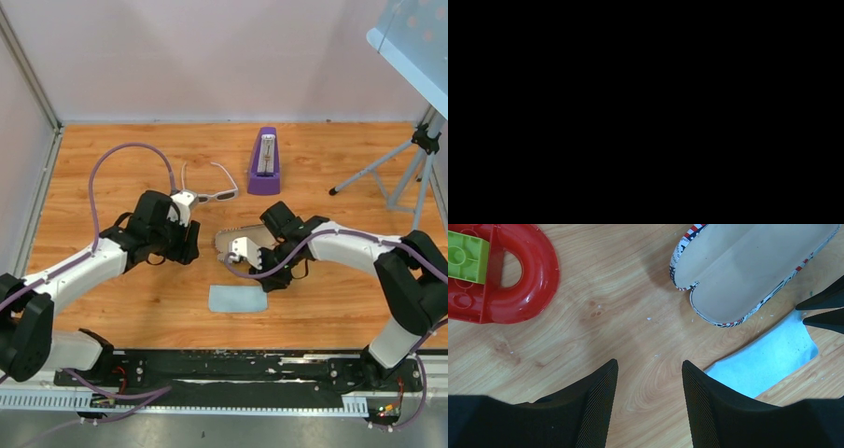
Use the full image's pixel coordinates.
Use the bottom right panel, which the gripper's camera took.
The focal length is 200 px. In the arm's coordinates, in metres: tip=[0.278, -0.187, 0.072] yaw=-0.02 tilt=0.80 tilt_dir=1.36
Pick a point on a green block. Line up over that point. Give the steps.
Green block: pixel (466, 254)
Going straight down, the gripper lands at: (637, 350)
Offset right in the picture ≈ -0.131 m
Offset up in the picture ≈ 0.076 m
Picture right, in the arm's axes = (cos(yaw), sin(yaw)) = (cos(-0.02), sin(-0.02)) = (1.000, -0.020)
Picture up, in the arm's axes = (-sin(yaw), cos(yaw)) = (0.020, 1.000)
Move = offset right × picture right + offset up × picture up = -0.131 × (1.000, -0.020) + 0.076 × (0.020, 1.000) = (-0.129, 0.079) m
New position = tip + move = (0.278, -0.187) + (-0.129, 0.079) = (0.149, -0.108) m
Length of the move = √((-0.129)² + 0.079²) = 0.151 m
Lined up before the move (within 0.02 m)? 0.151 ≥ 0.02, so no
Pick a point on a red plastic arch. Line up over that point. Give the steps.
Red plastic arch: pixel (537, 276)
Going straight down, the gripper lands at: (637, 350)
Offset right in the picture ≈ -0.089 m
Offset up in the picture ≈ 0.067 m
Picture right, in the arm's axes = (cos(yaw), sin(yaw)) = (cos(-0.02), sin(-0.02)) = (1.000, -0.020)
Picture up, in the arm's axes = (-sin(yaw), cos(yaw)) = (0.020, 1.000)
Move = offset right × picture right + offset up × picture up = -0.089 × (1.000, -0.020) + 0.067 × (0.020, 1.000) = (-0.088, 0.069) m
New position = tip + move = (0.278, -0.187) + (-0.088, 0.069) = (0.190, -0.118) m
Length of the move = √((-0.088)² + 0.069²) = 0.112 m
Lined up before the move (within 0.02 m)? 0.112 ≥ 0.02, so no
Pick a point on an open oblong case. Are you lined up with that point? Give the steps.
Open oblong case: pixel (737, 276)
Going straight down, the gripper lands at: (637, 350)
Offset right in the picture ≈ 0.106 m
Offset up in the picture ≈ 0.080 m
Picture right, in the arm's axes = (cos(yaw), sin(yaw)) = (cos(-0.02), sin(-0.02)) = (1.000, -0.020)
Picture up, in the arm's axes = (-sin(yaw), cos(yaw)) = (0.020, 1.000)
Move = offset right × picture right + offset up × picture up = 0.106 × (1.000, -0.020) + 0.080 × (0.020, 1.000) = (0.108, 0.078) m
New position = tip + move = (0.278, -0.187) + (0.108, 0.078) = (0.386, -0.109) m
Length of the move = √(0.108² + 0.078²) = 0.133 m
Lined up (within 0.02 m)? 0.133 ≥ 0.02, so no
